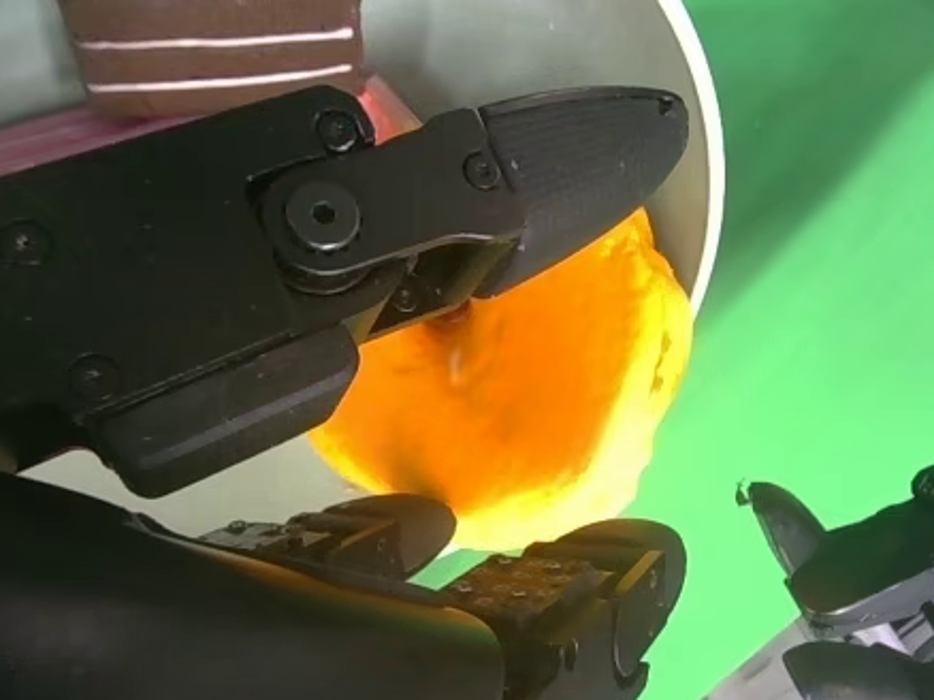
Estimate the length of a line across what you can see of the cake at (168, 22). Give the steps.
Physical span: about 5.9 cm
Edge pixels: (65, 22), (359, 22)
Span in the image = 359 - 65 = 294 px
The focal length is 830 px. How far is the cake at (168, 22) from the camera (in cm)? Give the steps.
Depth = focal length * physical span / span in the image = 830 * 5.9 / 294 = 16.7 cm
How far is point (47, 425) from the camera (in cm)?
7.0
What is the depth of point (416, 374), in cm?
19.8
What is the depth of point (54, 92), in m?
0.199
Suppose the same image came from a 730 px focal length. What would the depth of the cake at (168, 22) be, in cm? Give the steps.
Depth = focal length * physical span / span in the image = 730 * 5.9 / 294 = 14.6 cm
